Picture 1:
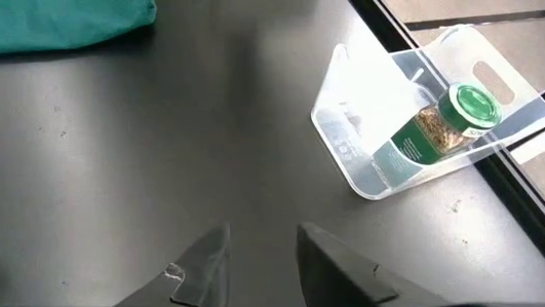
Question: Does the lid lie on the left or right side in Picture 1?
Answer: right

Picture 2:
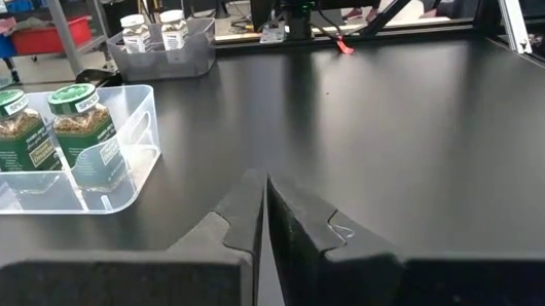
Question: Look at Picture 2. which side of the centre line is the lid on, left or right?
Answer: left

